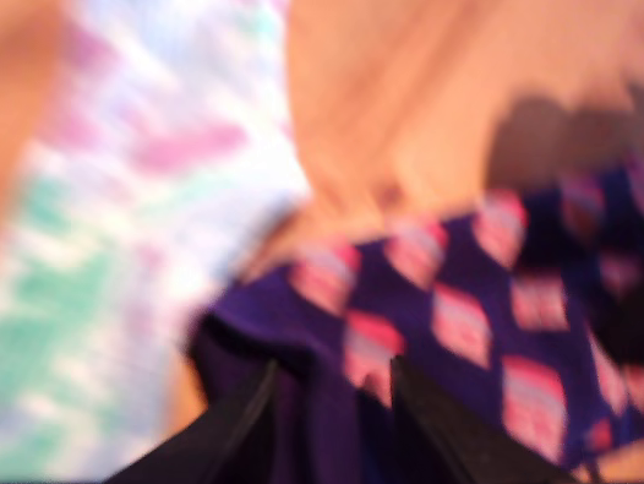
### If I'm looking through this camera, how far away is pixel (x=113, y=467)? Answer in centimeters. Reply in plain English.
From where the picture was taken, pixel (x=113, y=467) is about 15.4 centimeters away.

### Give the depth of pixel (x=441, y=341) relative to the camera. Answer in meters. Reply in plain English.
Pixel (x=441, y=341) is at a depth of 0.151 meters.

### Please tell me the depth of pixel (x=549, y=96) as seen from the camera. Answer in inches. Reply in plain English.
The distance from the camera to pixel (x=549, y=96) is 8.5 inches.

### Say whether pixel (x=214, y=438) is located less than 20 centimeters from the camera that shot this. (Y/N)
Y

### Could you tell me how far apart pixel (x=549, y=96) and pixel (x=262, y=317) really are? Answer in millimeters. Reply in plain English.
Taking depth into account, pixel (x=549, y=96) and pixel (x=262, y=317) are 148 millimeters apart.

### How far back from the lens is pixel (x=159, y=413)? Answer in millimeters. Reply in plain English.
Relative to the camera, pixel (x=159, y=413) sits at a depth of 161 millimeters.

